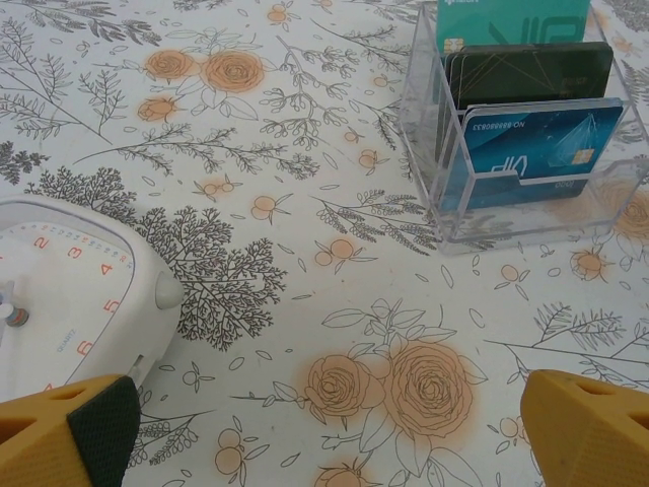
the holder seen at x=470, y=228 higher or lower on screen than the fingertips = higher
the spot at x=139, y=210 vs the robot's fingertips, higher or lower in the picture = higher
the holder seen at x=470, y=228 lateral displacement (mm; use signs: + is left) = -79
